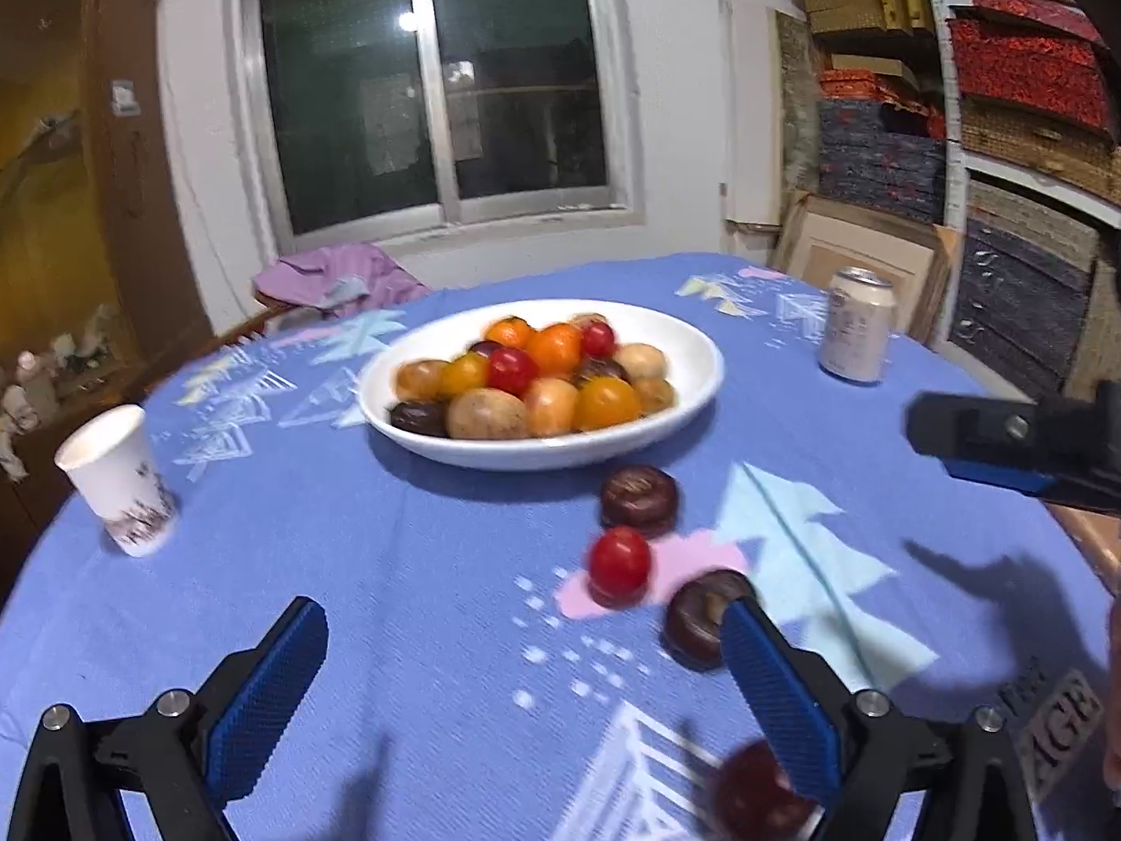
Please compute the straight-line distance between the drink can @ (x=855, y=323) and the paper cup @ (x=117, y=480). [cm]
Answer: roughly 54.1 centimetres
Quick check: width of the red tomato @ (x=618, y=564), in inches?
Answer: roughly 1.1 inches
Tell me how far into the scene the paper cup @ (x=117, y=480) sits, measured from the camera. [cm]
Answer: roughly 22.2 centimetres
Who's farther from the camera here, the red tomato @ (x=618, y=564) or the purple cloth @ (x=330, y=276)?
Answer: the purple cloth
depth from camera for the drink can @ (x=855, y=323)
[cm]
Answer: roughly 30.8 centimetres
